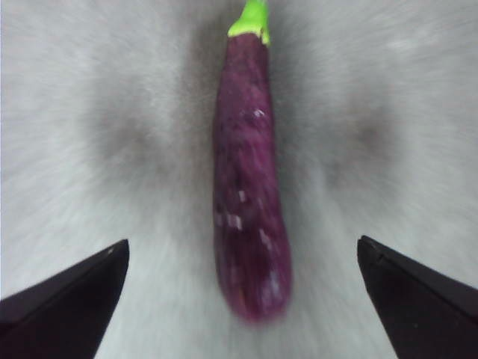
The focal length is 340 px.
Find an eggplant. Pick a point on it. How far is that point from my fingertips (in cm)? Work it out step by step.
Where the fingertips would meet: pixel (244, 248), depth ≈ 13.3 cm
Eggplant: pixel (246, 194), depth ≈ 17.4 cm
Forward = object depth − fingertip depth = 17.4 − 13.3 = 4.1 cm
Right of the fingertips ≈ 0.1 cm
Down from the fingertips ≈ -1.9 cm
Straight-line distance = √(forward² + right² + down²) = √(4.1² + 0.1² + (-1.9)²) = 4.5 cm
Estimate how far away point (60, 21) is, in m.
0.229
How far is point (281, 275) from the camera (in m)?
0.174
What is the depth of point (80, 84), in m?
0.224
